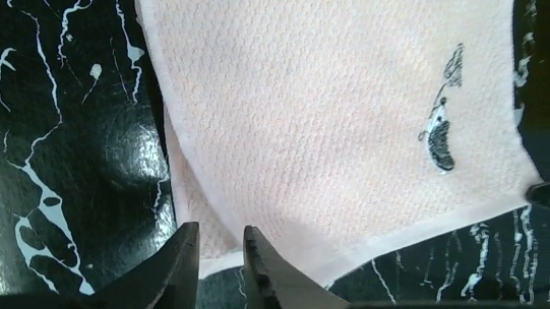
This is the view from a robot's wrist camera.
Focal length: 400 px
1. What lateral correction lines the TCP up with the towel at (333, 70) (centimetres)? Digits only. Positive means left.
-6.3
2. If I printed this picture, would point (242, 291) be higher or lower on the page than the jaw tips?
lower
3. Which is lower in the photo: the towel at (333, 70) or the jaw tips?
the jaw tips
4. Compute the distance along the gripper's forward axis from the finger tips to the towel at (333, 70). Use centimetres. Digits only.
11.7
